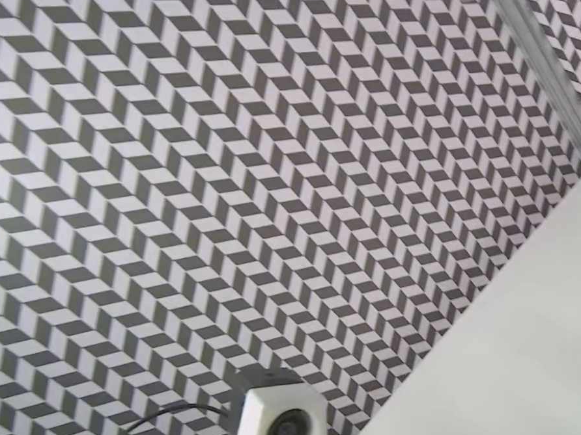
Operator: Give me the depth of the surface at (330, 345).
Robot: 64.6 cm.
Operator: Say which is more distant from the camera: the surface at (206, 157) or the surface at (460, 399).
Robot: The surface at (206, 157).
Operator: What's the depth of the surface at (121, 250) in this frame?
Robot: 60.4 cm.
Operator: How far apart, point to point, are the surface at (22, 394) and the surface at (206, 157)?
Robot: 34.3 cm.
